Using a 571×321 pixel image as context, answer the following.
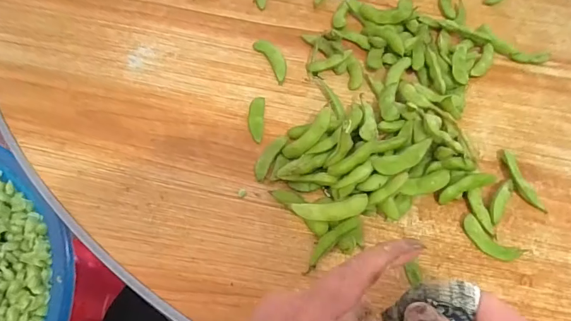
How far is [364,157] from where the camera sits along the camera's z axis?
0.305 meters

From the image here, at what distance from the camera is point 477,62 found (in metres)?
0.394

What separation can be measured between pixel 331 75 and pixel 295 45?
50 millimetres

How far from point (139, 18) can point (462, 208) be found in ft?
1.129

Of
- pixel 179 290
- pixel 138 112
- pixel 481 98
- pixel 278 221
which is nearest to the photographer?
pixel 179 290

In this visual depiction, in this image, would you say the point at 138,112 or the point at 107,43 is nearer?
the point at 138,112

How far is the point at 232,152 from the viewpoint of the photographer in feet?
1.083

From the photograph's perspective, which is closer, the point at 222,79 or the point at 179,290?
the point at 179,290

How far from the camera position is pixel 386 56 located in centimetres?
38.4

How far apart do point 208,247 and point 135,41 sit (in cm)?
21.6

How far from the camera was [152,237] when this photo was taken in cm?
29.1

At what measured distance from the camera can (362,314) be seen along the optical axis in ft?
0.729

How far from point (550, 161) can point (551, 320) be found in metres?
0.136

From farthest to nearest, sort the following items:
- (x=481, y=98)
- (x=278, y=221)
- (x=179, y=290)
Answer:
(x=481, y=98) > (x=278, y=221) > (x=179, y=290)

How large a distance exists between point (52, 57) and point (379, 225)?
0.320 m

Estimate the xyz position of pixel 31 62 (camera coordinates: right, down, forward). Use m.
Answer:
(-0.224, -0.086, 0.359)

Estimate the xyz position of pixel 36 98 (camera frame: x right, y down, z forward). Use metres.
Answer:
(-0.208, -0.052, 0.340)

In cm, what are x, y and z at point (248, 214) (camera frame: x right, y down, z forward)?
(-2.8, 4.0, 30.5)

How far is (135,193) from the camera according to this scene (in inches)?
12.06

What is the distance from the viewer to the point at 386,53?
38.7cm

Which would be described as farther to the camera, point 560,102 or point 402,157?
point 560,102

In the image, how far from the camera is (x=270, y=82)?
0.372m

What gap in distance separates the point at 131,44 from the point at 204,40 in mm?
68
